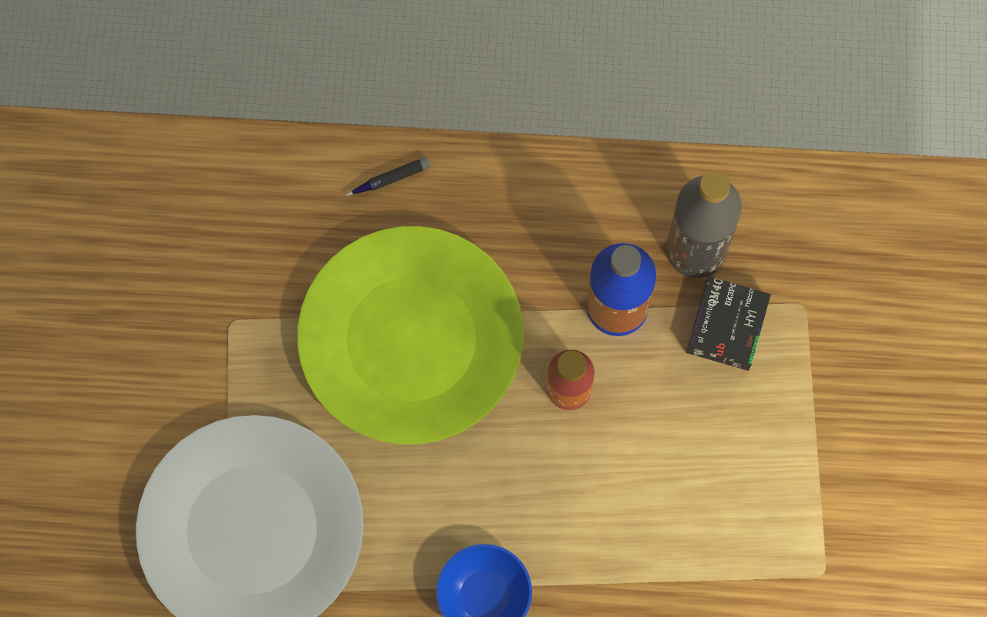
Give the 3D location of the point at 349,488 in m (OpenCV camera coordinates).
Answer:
(-0.152, 0.191, 2.081)

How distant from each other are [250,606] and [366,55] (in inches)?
52.51

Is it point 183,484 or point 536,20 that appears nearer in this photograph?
point 183,484

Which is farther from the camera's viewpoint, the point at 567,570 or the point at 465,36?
the point at 465,36

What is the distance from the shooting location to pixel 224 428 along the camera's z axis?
210.1 centimetres

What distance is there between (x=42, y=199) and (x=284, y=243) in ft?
0.912

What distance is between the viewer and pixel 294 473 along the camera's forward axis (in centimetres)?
210.1

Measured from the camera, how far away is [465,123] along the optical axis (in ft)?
10.320

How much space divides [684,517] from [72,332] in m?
0.696

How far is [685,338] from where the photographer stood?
2144 millimetres

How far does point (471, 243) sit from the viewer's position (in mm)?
2151

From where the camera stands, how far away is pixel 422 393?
212.6 cm

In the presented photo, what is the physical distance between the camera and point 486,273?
214.7cm

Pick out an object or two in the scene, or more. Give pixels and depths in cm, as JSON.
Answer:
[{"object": "bottle", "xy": [621, 289], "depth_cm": 201.6}, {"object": "bowl", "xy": [484, 584], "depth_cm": 206.8}]

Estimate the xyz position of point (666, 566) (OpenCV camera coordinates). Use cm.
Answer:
(18.3, 27.3, 207.5)

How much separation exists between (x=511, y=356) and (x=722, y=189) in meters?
0.311

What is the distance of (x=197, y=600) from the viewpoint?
2057mm
